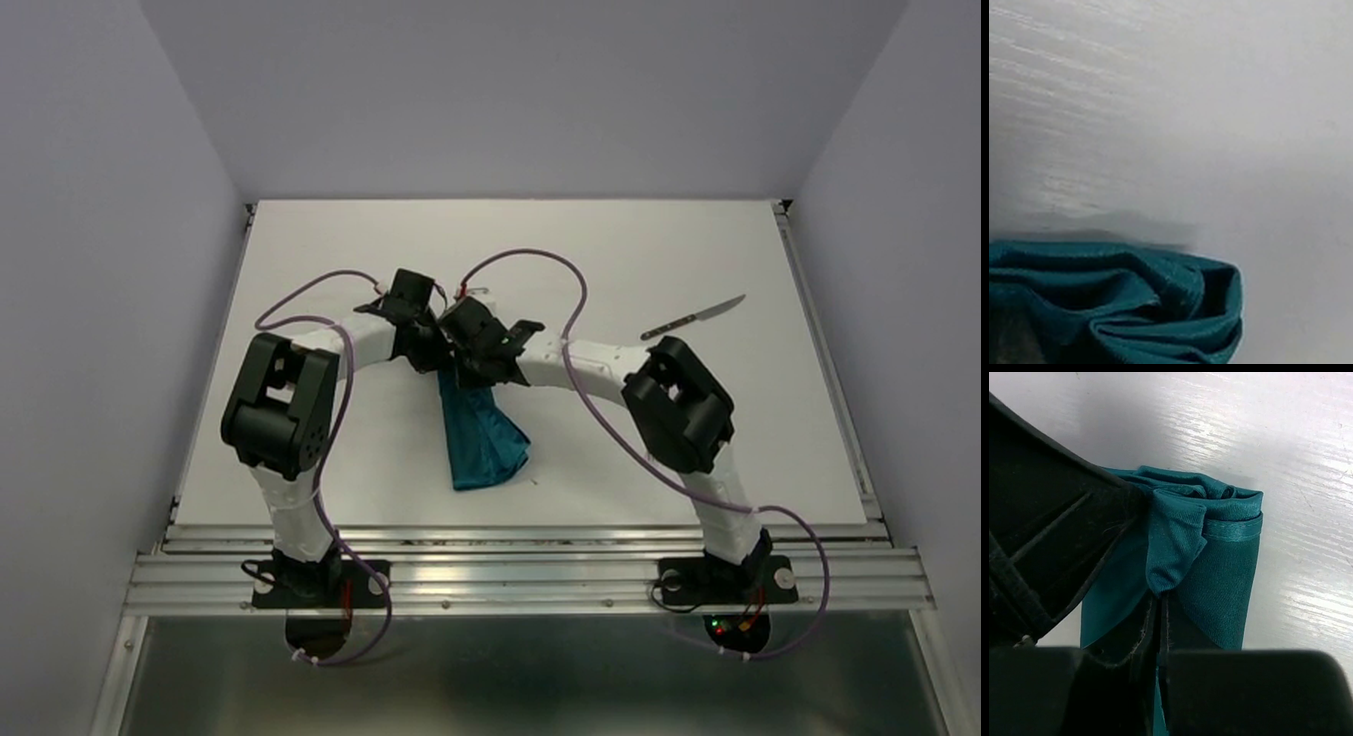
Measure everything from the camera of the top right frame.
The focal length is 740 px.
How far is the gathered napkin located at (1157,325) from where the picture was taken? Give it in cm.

Estimated at 15.5 centimeters.

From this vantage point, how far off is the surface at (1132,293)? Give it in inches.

Around 6.0 inches.

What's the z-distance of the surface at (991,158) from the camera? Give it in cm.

Looks like 13.5 centimeters.

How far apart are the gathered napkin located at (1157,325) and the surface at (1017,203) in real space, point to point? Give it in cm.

Looks like 3.9 centimeters.

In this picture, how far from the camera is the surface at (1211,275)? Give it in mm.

The surface at (1211,275) sits about 174 millimeters away.

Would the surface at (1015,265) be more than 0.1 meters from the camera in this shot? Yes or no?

Yes

